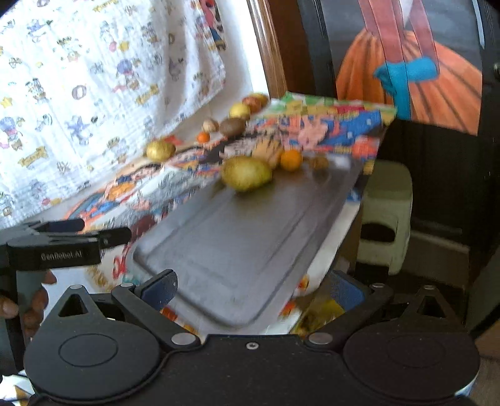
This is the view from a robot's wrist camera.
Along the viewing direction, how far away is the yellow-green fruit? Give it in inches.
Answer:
11.8
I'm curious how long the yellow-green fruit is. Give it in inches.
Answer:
2.9
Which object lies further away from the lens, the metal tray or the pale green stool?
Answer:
pale green stool
